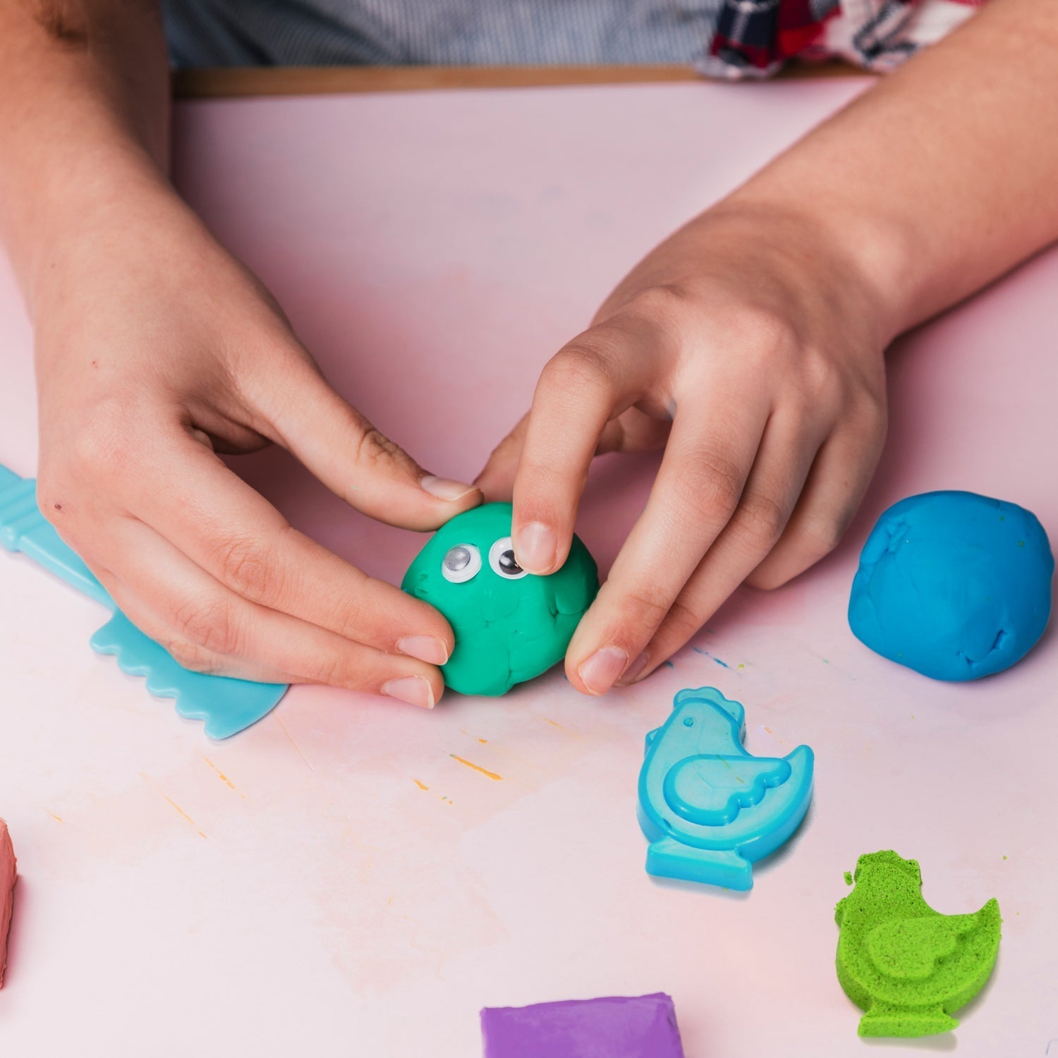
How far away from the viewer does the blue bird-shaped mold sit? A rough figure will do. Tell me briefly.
Somewhere near 413mm.
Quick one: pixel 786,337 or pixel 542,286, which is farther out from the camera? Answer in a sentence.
Pixel 542,286 is deeper.
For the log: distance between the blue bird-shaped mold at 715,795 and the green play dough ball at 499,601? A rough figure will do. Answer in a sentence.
They're about 73mm apart.
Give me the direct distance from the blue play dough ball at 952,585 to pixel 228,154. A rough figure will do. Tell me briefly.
About 333mm.
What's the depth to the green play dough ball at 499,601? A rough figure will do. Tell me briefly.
434mm or so.
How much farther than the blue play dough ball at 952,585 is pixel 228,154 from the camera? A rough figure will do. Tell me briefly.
Around 196mm deeper.
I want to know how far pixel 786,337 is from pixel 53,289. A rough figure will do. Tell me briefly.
About 207mm apart.
